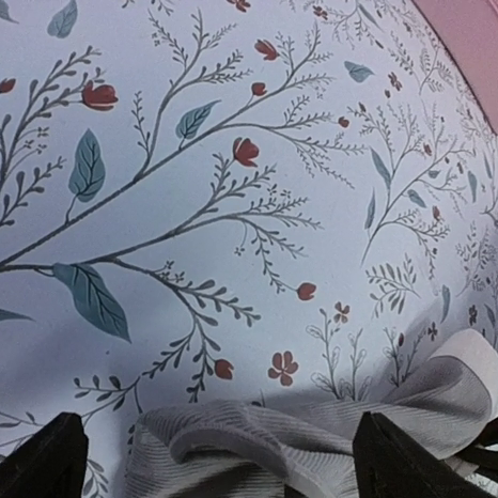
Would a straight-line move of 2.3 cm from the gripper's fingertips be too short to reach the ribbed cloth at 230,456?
yes
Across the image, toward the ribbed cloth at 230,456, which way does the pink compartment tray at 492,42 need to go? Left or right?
left
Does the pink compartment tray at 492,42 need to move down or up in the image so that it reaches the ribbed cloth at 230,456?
down
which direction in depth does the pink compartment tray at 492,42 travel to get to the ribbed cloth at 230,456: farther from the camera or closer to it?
closer
